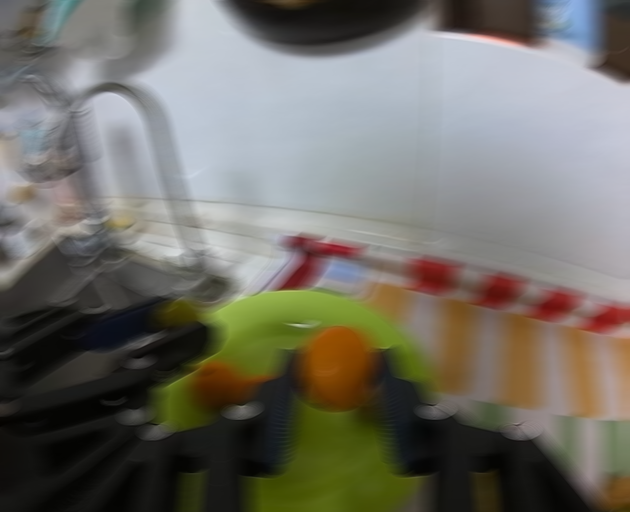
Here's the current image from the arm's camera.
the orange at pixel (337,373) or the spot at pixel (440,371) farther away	the spot at pixel (440,371)
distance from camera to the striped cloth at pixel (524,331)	0.220 m
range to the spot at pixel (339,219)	0.313 m
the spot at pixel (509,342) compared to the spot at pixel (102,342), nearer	the spot at pixel (102,342)
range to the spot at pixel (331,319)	0.247 m
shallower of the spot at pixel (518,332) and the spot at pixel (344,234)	the spot at pixel (518,332)
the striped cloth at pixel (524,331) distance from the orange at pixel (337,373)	0.227 m
